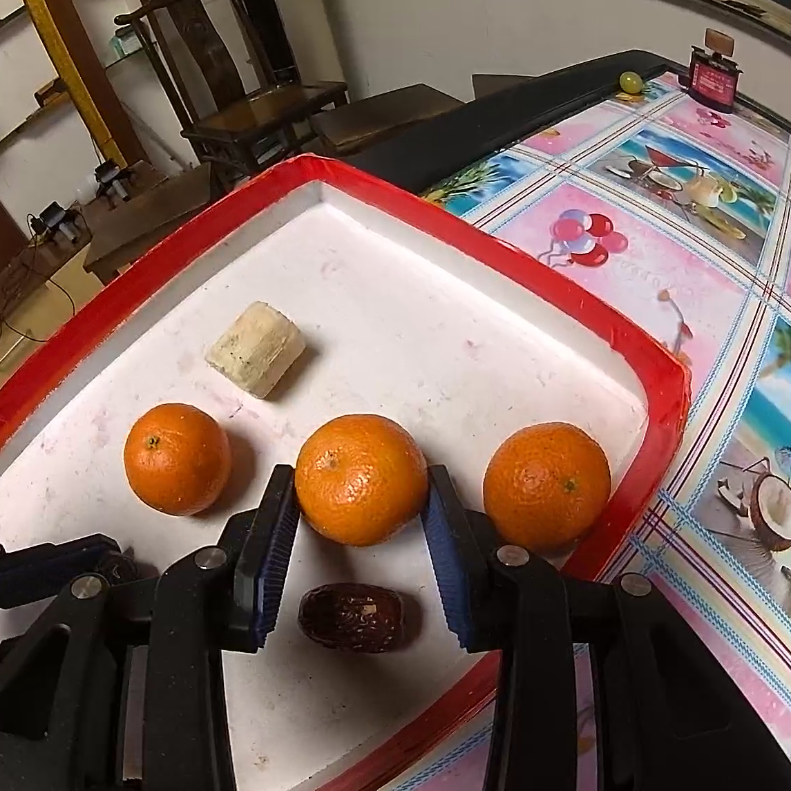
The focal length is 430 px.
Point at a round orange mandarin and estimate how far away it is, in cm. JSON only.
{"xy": [361, 479], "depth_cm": 10.0}
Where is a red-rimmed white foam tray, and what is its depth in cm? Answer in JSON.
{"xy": [650, 370], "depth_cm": 11.8}
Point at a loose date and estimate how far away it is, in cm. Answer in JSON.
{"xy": [360, 617], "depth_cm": 9.7}
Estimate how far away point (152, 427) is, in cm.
12.0
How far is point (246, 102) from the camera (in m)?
1.25
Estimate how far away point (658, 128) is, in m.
0.24
